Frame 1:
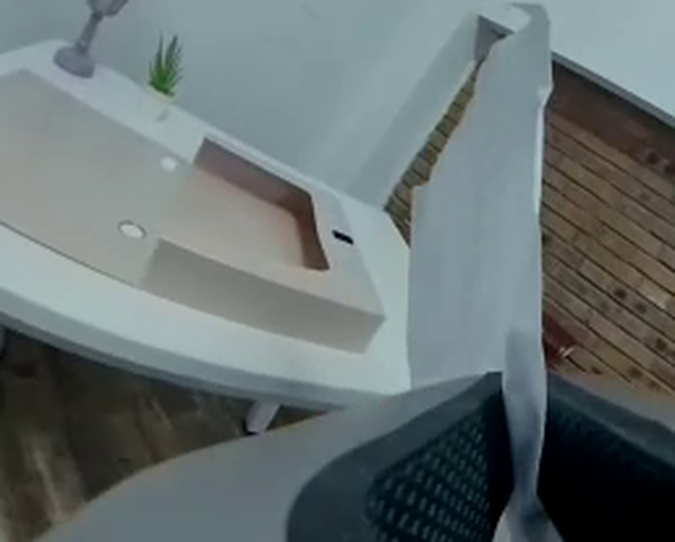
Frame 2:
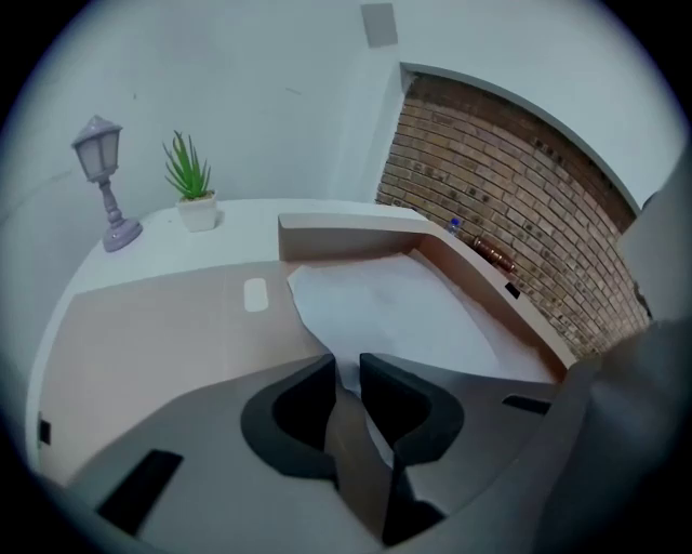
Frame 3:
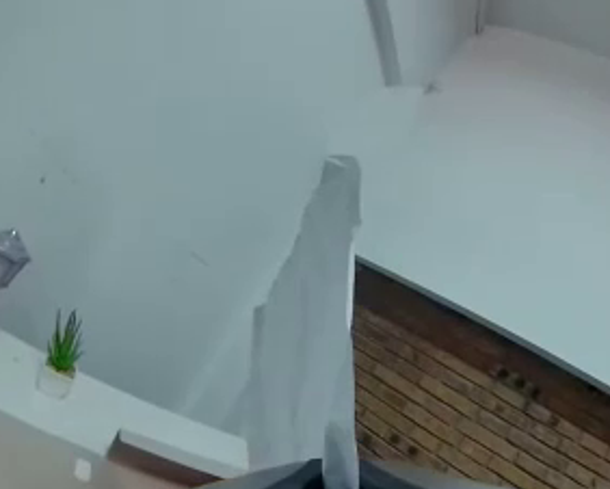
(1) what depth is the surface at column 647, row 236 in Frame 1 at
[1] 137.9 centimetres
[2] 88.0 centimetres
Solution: 2
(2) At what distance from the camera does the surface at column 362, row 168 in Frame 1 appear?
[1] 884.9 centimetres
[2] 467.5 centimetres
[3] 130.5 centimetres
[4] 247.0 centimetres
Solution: 3
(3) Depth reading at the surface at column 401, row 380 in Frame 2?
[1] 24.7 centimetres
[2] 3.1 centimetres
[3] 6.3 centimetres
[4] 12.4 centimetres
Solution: 3
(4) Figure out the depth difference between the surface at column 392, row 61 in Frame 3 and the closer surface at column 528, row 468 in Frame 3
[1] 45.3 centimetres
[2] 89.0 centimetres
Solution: 1
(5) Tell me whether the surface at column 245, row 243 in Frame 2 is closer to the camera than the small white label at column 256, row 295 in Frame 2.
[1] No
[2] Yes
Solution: 1
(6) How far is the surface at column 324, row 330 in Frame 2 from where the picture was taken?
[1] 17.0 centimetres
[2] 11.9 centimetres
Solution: 2
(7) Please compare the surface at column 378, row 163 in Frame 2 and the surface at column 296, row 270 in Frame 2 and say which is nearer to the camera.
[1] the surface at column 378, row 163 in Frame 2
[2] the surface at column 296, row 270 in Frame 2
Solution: 2
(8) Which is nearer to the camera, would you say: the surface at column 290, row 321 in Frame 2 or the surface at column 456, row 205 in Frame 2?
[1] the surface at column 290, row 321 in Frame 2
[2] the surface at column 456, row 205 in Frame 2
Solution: 1
